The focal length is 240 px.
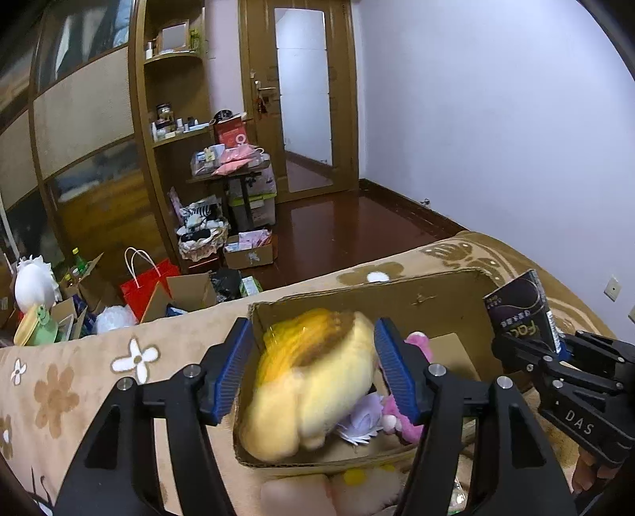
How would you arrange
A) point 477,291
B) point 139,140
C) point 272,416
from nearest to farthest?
point 272,416, point 477,291, point 139,140

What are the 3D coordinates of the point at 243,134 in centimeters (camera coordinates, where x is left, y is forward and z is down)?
(46.1, 139.8, -80.6)

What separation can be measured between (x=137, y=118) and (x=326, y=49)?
4.920 feet

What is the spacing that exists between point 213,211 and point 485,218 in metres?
1.51

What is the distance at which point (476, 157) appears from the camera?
40.46 inches

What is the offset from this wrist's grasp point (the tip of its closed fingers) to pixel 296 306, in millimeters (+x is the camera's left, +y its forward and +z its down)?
(16, 88, 8)

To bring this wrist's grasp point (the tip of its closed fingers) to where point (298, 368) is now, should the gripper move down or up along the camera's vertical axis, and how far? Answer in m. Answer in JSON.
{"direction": "down", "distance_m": 0.031}

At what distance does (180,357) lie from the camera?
11.12 inches

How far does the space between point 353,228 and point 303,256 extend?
1.441 feet

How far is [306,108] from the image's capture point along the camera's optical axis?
166.3cm

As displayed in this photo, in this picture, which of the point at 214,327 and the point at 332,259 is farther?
the point at 332,259

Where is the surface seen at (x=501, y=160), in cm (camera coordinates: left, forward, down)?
(-94.0, 88.5, -49.6)

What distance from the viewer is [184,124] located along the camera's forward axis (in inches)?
41.56

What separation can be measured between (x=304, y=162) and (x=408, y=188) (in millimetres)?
859

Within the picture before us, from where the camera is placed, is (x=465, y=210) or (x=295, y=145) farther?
(x=295, y=145)

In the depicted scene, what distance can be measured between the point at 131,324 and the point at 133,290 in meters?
0.13

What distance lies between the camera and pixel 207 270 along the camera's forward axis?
1132 millimetres

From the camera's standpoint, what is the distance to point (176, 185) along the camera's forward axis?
118.2cm

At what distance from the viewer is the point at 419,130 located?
4.399 ft

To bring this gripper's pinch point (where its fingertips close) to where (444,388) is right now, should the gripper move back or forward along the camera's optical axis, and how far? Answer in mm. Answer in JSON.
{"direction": "back", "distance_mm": 68}

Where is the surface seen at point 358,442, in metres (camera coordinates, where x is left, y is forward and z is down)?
(-0.039, 0.172, 0.165)

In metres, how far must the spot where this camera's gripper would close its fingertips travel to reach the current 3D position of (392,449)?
0.17

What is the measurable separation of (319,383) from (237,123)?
1.62 meters

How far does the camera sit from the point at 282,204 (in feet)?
6.45

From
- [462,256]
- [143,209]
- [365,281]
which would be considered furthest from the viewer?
[143,209]

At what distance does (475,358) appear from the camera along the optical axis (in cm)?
23.2

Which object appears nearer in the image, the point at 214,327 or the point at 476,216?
the point at 214,327
